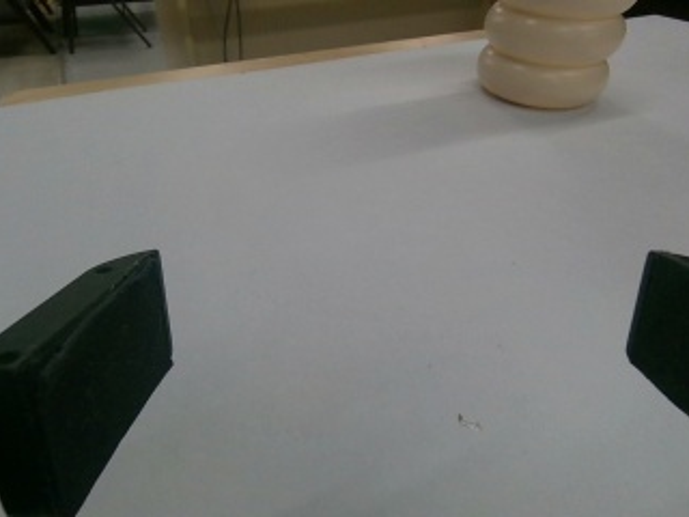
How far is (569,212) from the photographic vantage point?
0.839 ft

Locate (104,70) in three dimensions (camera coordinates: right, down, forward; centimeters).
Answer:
(-127.1, -99.9, 247.2)

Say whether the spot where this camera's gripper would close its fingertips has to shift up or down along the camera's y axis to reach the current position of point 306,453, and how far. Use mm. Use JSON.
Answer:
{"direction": "down", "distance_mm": 53}

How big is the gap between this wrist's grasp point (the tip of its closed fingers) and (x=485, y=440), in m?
0.07

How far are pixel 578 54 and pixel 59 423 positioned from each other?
38.0cm

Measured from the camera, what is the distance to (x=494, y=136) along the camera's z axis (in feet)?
1.08

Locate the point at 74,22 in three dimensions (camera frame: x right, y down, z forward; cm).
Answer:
(-170.2, -148.6, 293.7)

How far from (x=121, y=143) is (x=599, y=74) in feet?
1.15

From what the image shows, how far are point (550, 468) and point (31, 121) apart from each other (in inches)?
15.12

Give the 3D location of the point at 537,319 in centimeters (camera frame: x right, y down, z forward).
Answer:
(8.0, 2.5, 19.2)

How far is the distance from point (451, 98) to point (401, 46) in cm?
22.6

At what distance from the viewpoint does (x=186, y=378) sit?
167 mm

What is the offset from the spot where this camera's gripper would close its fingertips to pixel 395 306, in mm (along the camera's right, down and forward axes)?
(11, 13, 83)

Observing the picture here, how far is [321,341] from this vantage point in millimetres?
181

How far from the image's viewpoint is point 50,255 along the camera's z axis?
219 mm

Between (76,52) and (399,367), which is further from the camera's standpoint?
(76,52)

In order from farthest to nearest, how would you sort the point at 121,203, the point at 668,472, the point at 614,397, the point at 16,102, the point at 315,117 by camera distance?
the point at 16,102 > the point at 315,117 > the point at 121,203 > the point at 614,397 > the point at 668,472

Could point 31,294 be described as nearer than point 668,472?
No

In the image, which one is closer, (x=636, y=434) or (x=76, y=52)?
(x=636, y=434)

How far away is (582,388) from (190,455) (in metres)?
0.14

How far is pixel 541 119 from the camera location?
1.162 feet

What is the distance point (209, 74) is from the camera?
1.571 feet

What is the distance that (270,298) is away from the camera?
0.20 metres

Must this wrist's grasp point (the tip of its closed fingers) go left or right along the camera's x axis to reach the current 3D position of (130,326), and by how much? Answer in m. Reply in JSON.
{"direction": "left", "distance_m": 0.046}

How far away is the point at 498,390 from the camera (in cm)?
16.5

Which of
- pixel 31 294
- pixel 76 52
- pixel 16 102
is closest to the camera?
pixel 31 294

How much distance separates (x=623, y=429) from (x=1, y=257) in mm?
267
